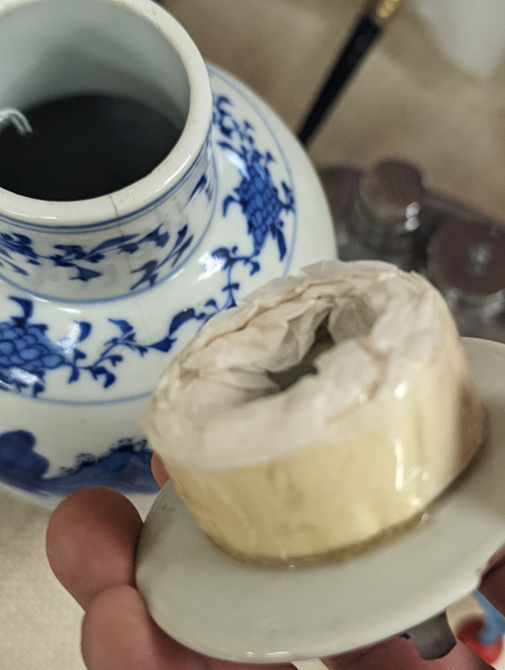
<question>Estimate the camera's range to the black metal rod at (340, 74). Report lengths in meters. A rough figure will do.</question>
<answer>It's about 0.32 m away.</answer>
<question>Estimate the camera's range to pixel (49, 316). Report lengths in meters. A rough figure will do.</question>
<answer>It's about 0.20 m away.</answer>
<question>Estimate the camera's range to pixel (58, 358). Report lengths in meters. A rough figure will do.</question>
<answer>It's about 0.20 m away.</answer>
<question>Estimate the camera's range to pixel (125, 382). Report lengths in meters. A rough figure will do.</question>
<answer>It's about 0.20 m away.</answer>
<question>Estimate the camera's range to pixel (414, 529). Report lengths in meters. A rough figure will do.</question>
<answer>It's about 0.17 m away.</answer>
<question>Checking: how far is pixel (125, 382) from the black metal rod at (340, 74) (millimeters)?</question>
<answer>158 mm</answer>
